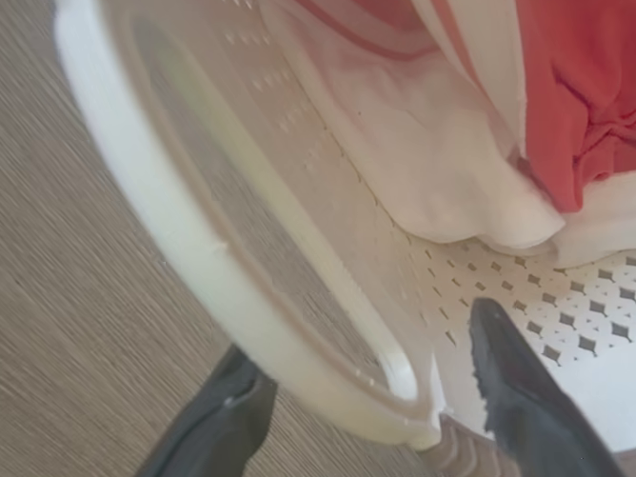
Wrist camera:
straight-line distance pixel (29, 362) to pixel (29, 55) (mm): 164
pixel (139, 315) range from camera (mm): 271
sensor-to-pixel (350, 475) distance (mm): 306
